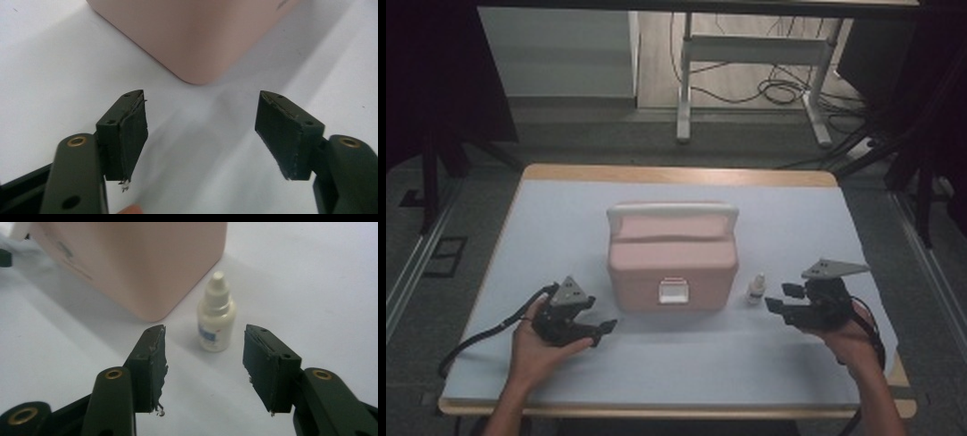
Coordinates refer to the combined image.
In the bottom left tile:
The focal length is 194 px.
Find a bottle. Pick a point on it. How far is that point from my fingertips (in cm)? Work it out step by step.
Where the fingertips would meet: pixel (204, 340), depth: about 11.2 cm
Bottle: pixel (216, 317), depth: about 14.2 cm
Forward = object depth - fingertip depth = 14.2 - 11.2 = 3.0 cm
Right of the fingertips: about 1.1 cm
Down from the fingertips: about -1.5 cm
Straight-line distance = sqrt(forward^2 + right^2 + down^2) = sqrt(3.0^2 + 1.1^2 + (-1.5)^2) = 3.5 cm
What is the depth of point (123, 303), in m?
0.204
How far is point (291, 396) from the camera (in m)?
0.072
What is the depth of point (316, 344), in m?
0.179
